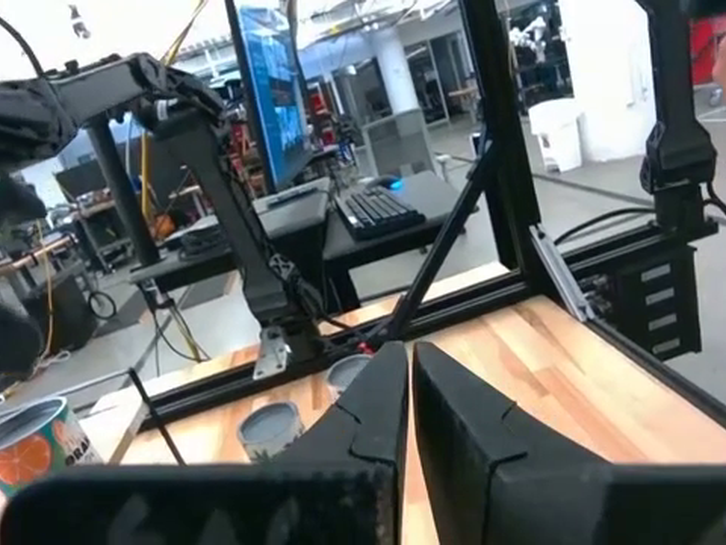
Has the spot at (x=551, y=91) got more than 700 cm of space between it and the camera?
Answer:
nope
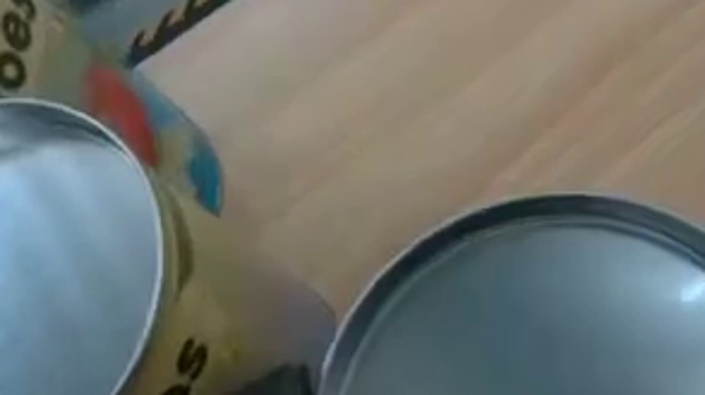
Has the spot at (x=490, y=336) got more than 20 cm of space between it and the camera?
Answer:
nope
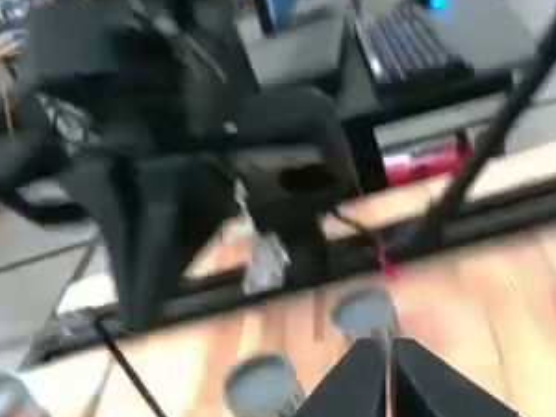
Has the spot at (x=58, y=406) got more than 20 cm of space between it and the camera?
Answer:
yep
